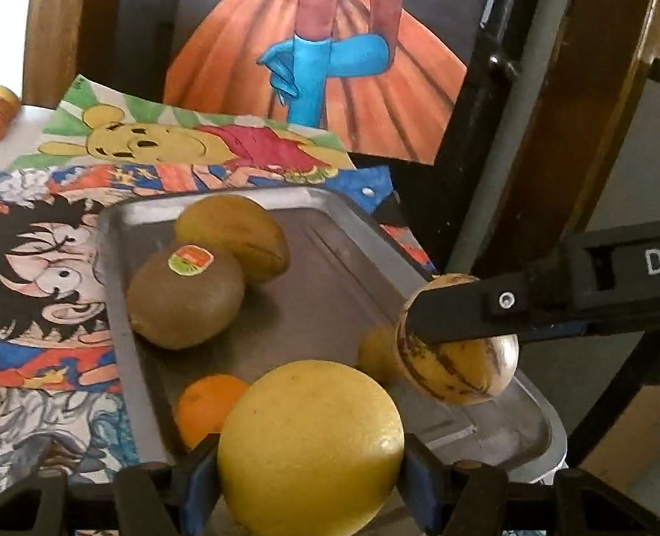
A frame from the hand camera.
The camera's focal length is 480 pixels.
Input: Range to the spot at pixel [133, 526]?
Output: The spot at pixel [133, 526] sits about 7 centimetres away.
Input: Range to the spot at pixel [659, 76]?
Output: The spot at pixel [659, 76] sits about 59 centimetres away.
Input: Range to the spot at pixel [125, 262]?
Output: The spot at pixel [125, 262] sits about 28 centimetres away.
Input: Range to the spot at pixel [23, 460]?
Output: The spot at pixel [23, 460] sits about 15 centimetres away.
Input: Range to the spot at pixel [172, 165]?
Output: The spot at pixel [172, 165] sits about 40 centimetres away.
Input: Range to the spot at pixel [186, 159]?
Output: The spot at pixel [186, 159] sits about 48 centimetres away.
